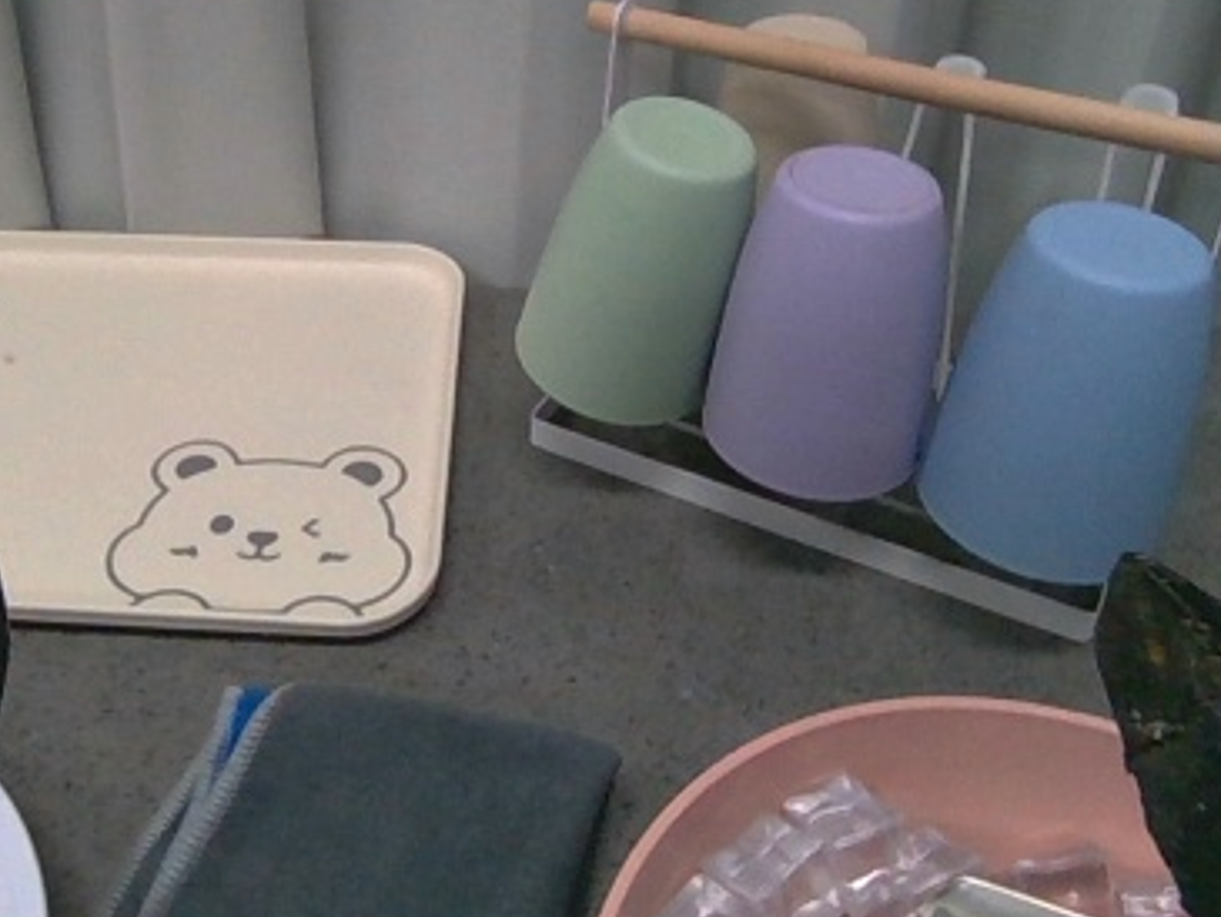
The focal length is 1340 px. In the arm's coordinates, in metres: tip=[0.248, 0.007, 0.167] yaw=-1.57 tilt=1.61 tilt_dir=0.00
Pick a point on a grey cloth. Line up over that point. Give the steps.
Grey cloth: at (359, 881)
Spot straight below the gripper: below the picture
Error right in the picture ≈ -0.032 m
Error up in the picture ≈ 0.173 m
Picture right, in the arm's axes = (cos(yaw), sin(yaw)) = (cos(-1.57), sin(-1.57)) = (0.001, -1.000)
Picture up, in the arm's axes = (-sin(yaw), cos(yaw)) = (1.000, 0.001)
Move = error right * picture right + error up * picture up = -0.032 * (0.001, -1.000) + 0.173 * (1.000, 0.001) = (0.173, 0.032) m
Goal = tip + move = (0.248, 0.007) + (0.173, 0.032) = (0.421, 0.039) m
Distance to move = sqrt(0.173^2 + 0.032^2) = 0.176 m
Already lined up (within 0.02 m)? 0.176 >= 0.02, so no
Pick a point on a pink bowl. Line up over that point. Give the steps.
Pink bowl: at (1011, 774)
Spot straight below the gripper: below the picture
Error right in the picture ≈ 0.133 m
Error up in the picture ≈ 0.155 m
Picture right, in the arm's axes = (cos(yaw), sin(yaw)) = (cos(-1.57), sin(-1.57)) = (0.001, -1.000)
Picture up, in the arm's axes = (-sin(yaw), cos(yaw)) = (1.000, 0.001)
Move = error right * picture right + error up * picture up = 0.133 * (0.001, -1.000) + 0.155 * (1.000, 0.001) = (0.155, -0.133) m
Goal = tip + move = (0.248, 0.007) + (0.155, -0.133) = (0.403, -0.126) m
Distance to move = sqrt(0.155^2 + (-0.133)^2) = 0.204 m
Already lined up (within 0.02 m)? 0.204 >= 0.02, so no
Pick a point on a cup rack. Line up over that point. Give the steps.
Cup rack: at (888, 537)
Spot straight below the gripper: below the picture
Error right in the picture ≈ 0.160 m
Error up in the picture ≈ 0.320 m
Picture right, in the arm's axes = (cos(yaw), sin(yaw)) = (cos(-1.57), sin(-1.57)) = (0.001, -1.000)
Picture up, in the arm's axes = (-sin(yaw), cos(yaw)) = (1.000, 0.001)
Move = error right * picture right + error up * picture up = 0.160 * (0.001, -1.000) + 0.320 * (1.000, 0.001) = (0.320, -0.160) m
Goal = tip + move = (0.248, 0.007) + (0.320, -0.160) = (0.568, -0.153) m
Distance to move = sqrt(0.320^2 + (-0.160)^2) = 0.358 m
Already lined up (within 0.02 m)? 0.358 >= 0.02, so no
